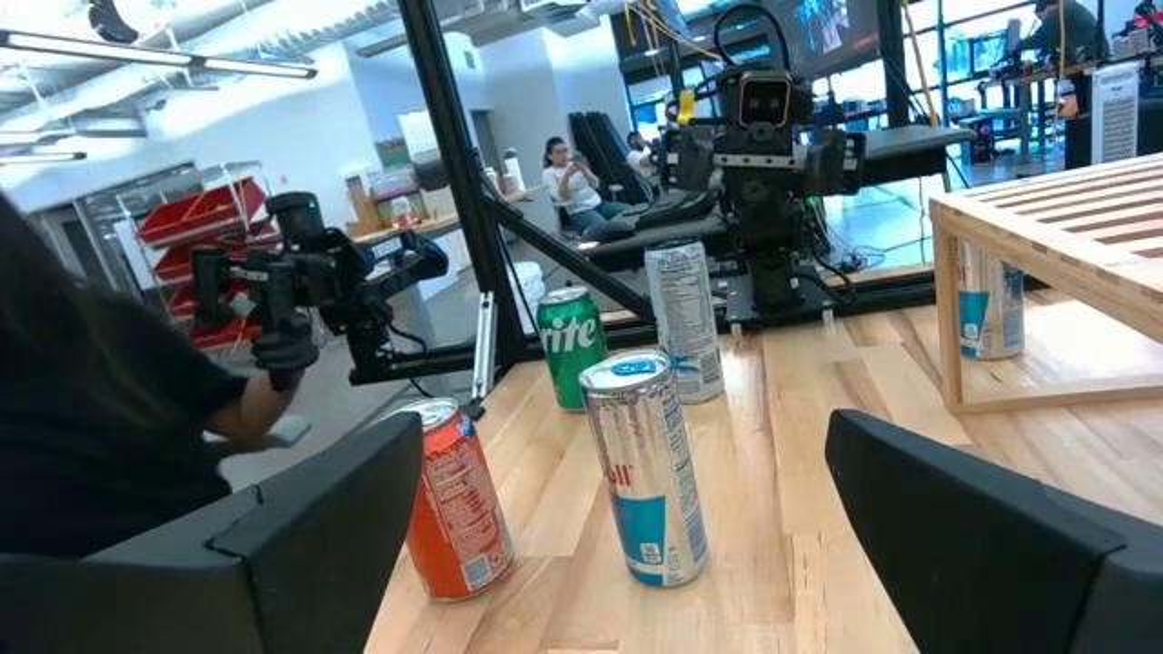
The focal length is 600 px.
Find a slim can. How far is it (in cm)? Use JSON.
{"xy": [627, 384], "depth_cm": 31.5}
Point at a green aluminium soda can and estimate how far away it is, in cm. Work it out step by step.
Pixel: (571, 335)
Endpoints: (545, 355), (603, 341)
Size in pixels = sqrt((603 - 545)**2 + (355 - 341)**2) = 60 px
Real size ~ 6.1 cm
Depth = focal length * real size / size in pixels = 600 * 6.1 / 60 = 61.0 cm
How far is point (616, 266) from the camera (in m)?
1.254
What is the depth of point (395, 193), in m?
2.979
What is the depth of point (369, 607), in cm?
8.7
